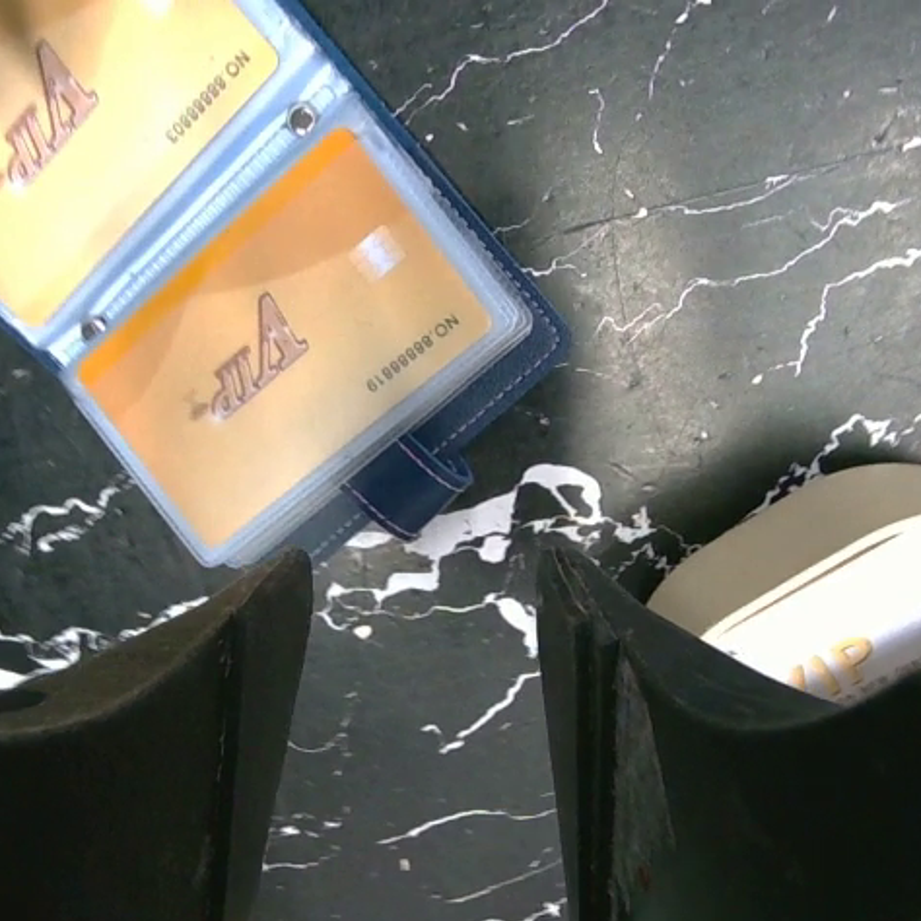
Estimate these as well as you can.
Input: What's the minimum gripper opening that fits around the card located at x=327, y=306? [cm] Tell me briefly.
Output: Measured across, the card located at x=327, y=306 comes to 5.3cm.
